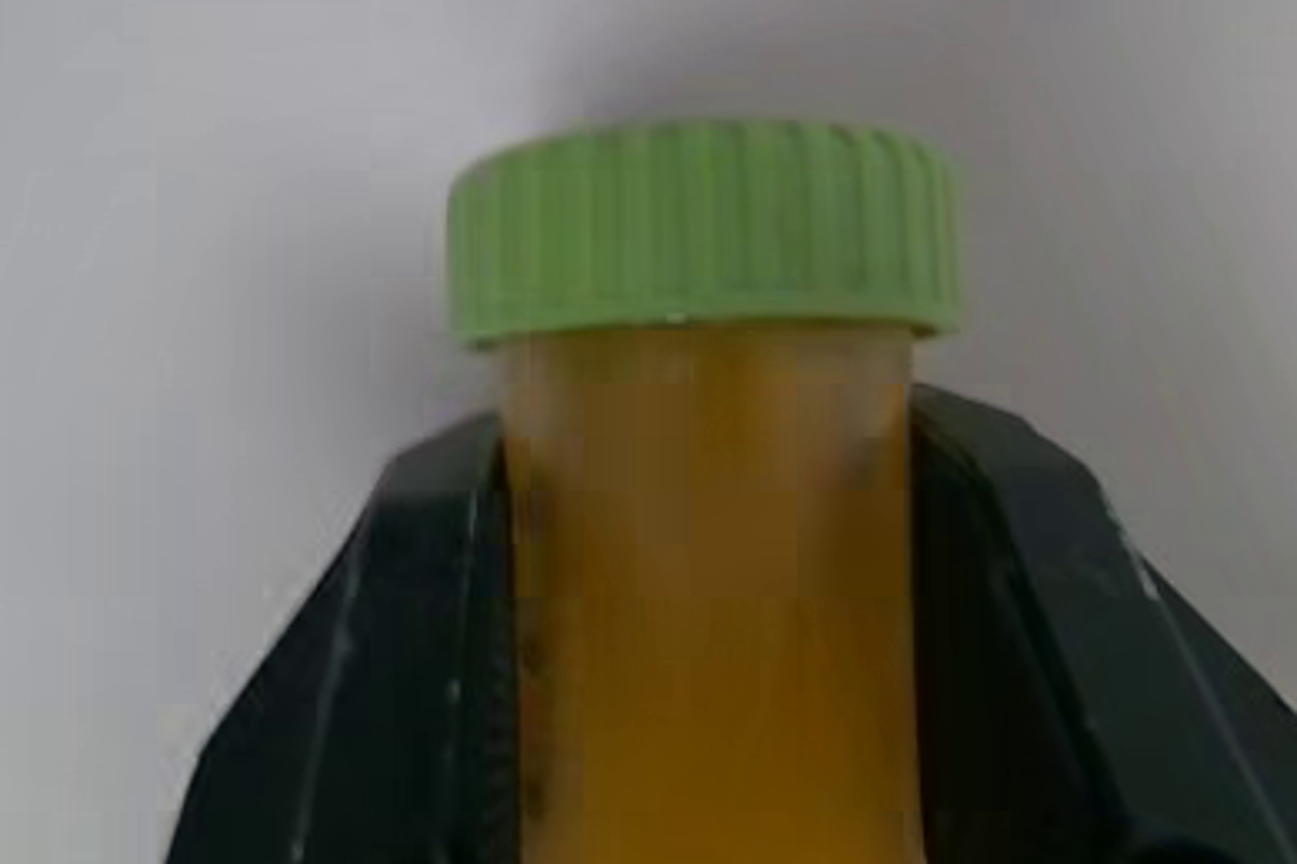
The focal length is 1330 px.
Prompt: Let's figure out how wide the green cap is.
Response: 12 mm

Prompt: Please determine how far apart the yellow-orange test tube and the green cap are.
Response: 24 mm

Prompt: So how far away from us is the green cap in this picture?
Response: 76 mm

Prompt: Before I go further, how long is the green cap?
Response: 33 mm

